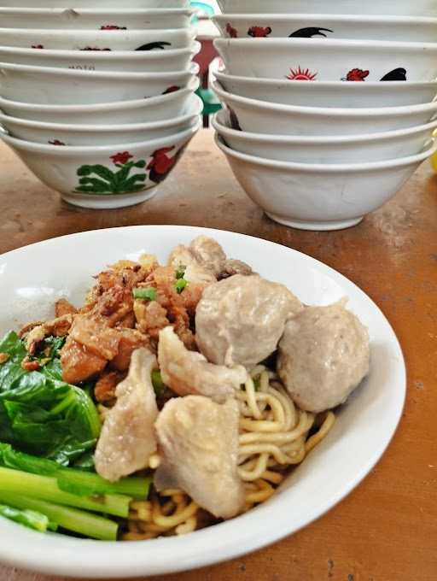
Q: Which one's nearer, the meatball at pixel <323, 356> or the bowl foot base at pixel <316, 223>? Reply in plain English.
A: Of the meatball at pixel <323, 356> and the bowl foot base at pixel <316, 223>, the camera is closer to the meatball.
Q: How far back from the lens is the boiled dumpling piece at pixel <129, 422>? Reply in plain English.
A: The z-distance from the camera to the boiled dumpling piece at pixel <129, 422> is 30 centimetres.
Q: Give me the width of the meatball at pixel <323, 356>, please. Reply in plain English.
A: From the image, the width of the meatball at pixel <323, 356> is estimated at 4 centimetres.
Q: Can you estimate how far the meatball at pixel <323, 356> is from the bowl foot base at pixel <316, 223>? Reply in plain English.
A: Going straight from the bowl foot base at pixel <316, 223> to the meatball at pixel <323, 356> covers 18 centimetres.
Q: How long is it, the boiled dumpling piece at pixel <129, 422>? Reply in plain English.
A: The true length of the boiled dumpling piece at pixel <129, 422>, not its pixel size, is 5 centimetres.
